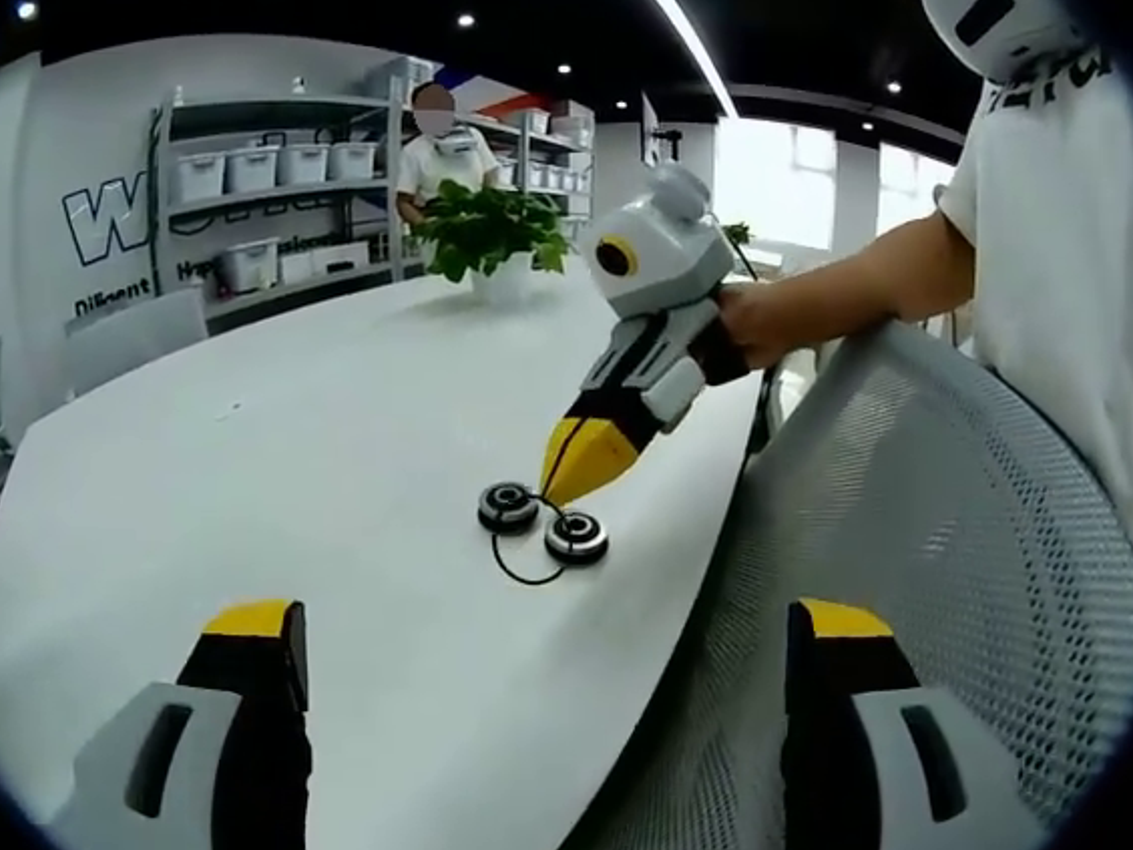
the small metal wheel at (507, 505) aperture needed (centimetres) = 4.3
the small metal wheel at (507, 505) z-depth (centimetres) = 29.5
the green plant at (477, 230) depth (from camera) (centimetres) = 85.4
